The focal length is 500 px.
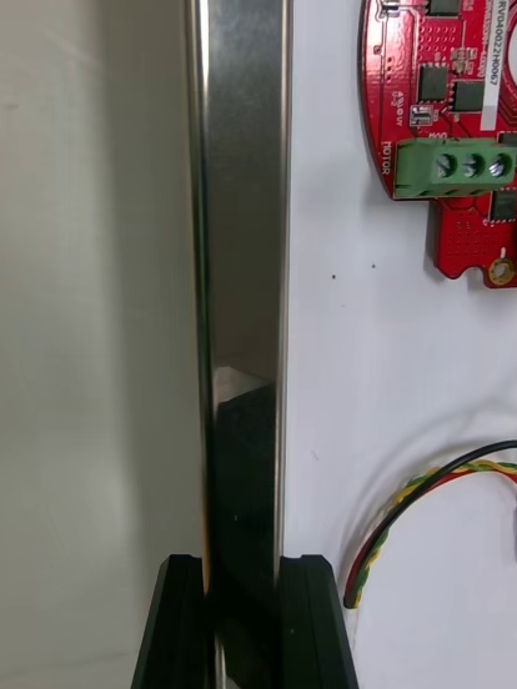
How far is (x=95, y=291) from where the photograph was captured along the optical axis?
10.0 cm

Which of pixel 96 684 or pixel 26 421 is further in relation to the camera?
pixel 96 684

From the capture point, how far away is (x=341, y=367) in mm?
122

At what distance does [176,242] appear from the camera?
0.101 m

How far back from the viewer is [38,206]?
9.1 cm

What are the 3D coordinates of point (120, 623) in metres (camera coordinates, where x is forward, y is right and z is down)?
(0.129, -0.036, 0.073)

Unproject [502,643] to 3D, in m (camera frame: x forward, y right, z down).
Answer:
(0.183, 0.089, 0.109)

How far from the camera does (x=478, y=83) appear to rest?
0.352 feet

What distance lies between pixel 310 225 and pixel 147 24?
5.0 centimetres

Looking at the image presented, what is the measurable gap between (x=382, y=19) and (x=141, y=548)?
13.1 cm

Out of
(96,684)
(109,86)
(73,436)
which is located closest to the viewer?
(109,86)

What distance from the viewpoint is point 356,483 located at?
13.6 centimetres

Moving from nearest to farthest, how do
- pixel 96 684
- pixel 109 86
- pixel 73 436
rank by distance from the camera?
pixel 109 86, pixel 73 436, pixel 96 684

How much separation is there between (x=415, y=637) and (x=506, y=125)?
6.26 inches

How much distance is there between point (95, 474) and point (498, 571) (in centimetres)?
13.8

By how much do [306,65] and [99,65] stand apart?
0.131ft

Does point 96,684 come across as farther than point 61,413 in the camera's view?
Yes

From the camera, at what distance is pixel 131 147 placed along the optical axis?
9.3 cm

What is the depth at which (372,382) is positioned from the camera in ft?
0.415

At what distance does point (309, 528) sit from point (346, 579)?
2.6 centimetres

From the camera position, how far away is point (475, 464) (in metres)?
0.146

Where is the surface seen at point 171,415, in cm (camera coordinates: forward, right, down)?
(11.4, -2.0, 1.6)

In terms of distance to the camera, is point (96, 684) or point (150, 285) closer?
point (150, 285)
